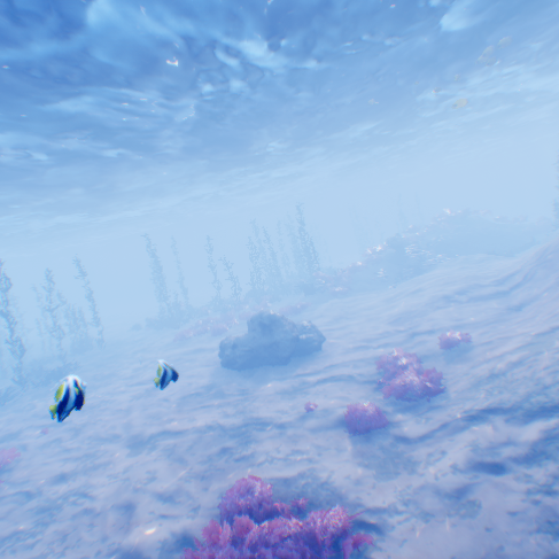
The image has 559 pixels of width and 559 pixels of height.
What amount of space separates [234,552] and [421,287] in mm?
18825

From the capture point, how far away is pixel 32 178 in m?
21.6

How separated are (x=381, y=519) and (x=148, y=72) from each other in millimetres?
15062

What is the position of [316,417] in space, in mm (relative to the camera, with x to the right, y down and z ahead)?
(1041, 4118, 11584)

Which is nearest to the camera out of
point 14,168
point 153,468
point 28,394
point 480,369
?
point 153,468

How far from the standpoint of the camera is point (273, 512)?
25.7ft

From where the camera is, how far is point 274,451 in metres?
10.2

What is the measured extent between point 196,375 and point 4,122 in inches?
544

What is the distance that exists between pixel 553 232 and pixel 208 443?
28655 mm

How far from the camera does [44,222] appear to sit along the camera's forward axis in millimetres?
36079

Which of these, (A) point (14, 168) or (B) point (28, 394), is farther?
(B) point (28, 394)

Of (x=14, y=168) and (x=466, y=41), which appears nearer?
(x=466, y=41)

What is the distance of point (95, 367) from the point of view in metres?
23.4

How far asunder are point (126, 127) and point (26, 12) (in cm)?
906

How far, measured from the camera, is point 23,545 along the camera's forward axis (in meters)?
8.31

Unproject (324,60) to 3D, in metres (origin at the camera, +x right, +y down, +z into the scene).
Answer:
(1.91, -9.63, 15.64)

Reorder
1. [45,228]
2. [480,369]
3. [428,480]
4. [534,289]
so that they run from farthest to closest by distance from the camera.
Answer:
[45,228], [534,289], [480,369], [428,480]

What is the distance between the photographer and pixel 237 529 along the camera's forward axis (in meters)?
7.17

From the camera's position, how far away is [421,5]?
43.5 ft

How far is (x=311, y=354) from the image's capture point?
57.1ft

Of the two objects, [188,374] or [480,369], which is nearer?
[480,369]

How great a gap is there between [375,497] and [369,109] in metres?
23.4

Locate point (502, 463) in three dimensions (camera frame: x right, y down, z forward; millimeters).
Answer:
(4108, 3392, 7530)
